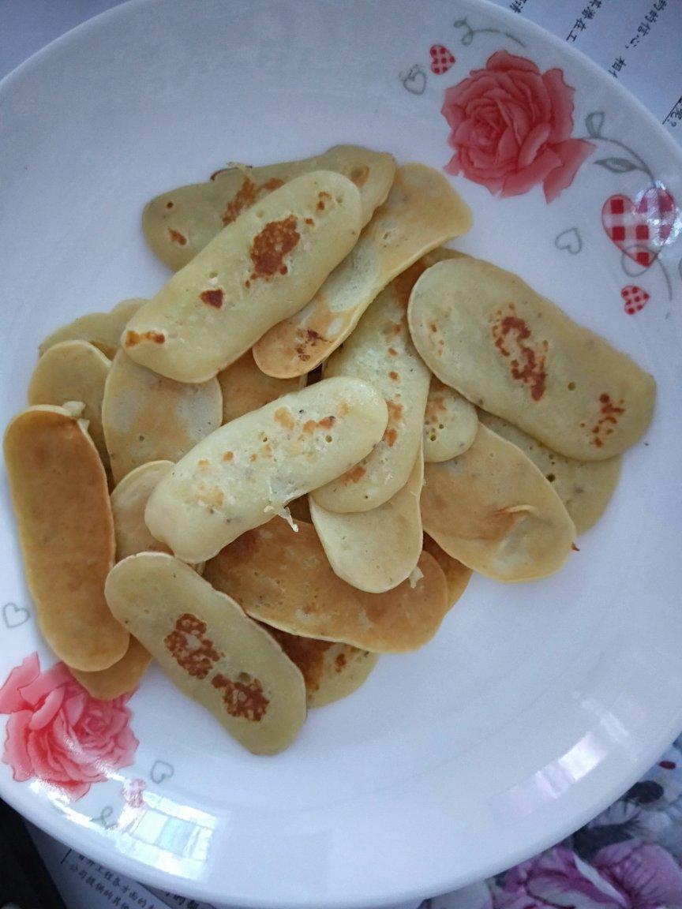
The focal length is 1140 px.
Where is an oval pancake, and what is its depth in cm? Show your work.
Position in the image: (249, 187)
Endpoints: (144, 229), (391, 158)
Apparent span = √((391 − 144)² + (229 − 158)²) = 257 px
Actual span ≈ 7.2 cm
Depth = focal length × actual span ÷ apparent span = 1140 × 7.2 ÷ 257 = 31.9 cm
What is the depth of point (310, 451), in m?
0.305
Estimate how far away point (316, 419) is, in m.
0.305
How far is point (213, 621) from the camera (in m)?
0.314
